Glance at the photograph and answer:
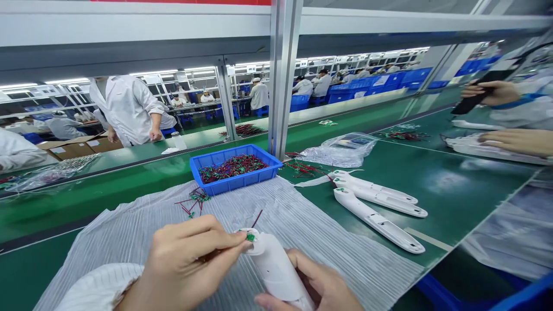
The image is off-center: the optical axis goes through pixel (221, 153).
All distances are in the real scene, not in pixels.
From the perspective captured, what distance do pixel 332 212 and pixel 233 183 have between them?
0.226 m

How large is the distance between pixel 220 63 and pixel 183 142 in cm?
47.7

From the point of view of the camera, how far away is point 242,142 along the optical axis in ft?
2.555

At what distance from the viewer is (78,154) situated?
1671 mm

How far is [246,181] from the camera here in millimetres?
382

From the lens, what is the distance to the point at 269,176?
402 millimetres

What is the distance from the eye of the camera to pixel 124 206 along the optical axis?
362 millimetres

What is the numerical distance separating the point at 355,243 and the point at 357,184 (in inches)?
6.91

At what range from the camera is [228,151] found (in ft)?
1.621

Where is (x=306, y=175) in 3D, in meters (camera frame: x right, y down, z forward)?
(0.254, 0.086, 0.406)

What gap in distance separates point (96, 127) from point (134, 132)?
3.511 meters

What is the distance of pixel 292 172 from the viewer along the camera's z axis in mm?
429

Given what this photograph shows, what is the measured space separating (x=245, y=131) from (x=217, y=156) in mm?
412

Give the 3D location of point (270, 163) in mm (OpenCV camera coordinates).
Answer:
(153, 38, 418)

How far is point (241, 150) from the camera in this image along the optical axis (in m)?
0.505

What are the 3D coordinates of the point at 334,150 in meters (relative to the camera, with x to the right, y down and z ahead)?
(0.361, -0.014, 0.433)

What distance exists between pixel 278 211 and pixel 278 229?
45mm

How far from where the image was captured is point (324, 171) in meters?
0.410
